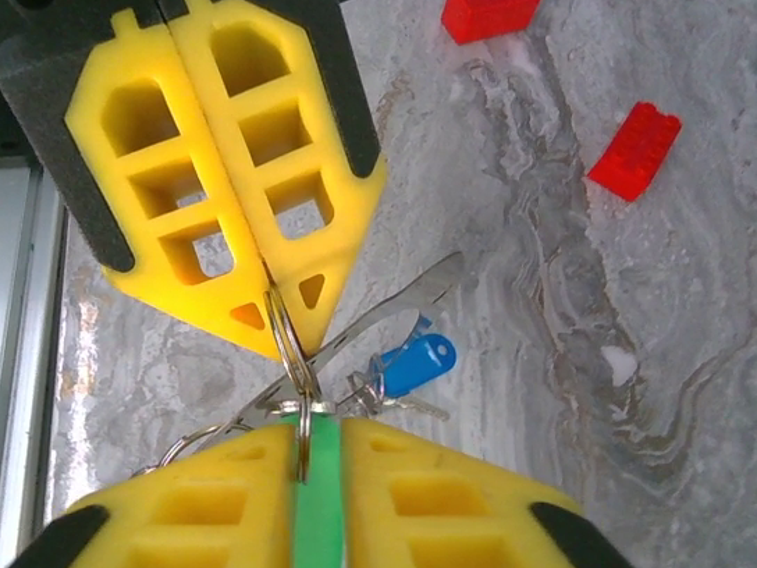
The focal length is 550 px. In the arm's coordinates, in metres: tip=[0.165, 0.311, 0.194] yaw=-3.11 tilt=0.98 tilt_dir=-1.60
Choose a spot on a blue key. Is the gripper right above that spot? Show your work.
Blue key: pixel (427, 355)
Spot straight below the gripper: (285, 518)
Offset right in the image ~ 0.068 m
Offset up in the image ~ 0.071 m
Image right, in the arm's axes = (cos(yaw), sin(yaw)) = (cos(-3.11), sin(-3.11)) = (-1.000, -0.032)
Image up, in the arm's axes = (-sin(yaw), cos(yaw)) = (0.032, -1.000)
Move = offset right * image right + offset up * image up = 0.068 * (-1.000, -0.032) + 0.071 * (0.032, -1.000) = (-0.066, -0.073) m
Target = tip + move = (0.165, 0.311) + (-0.066, -0.073) = (0.099, 0.238) m
Length of the move = sqrt((-0.066)**2 + (-0.073)**2) = 0.098 m
Lined up (within 0.02 m)? 0.098 >= 0.02, so no
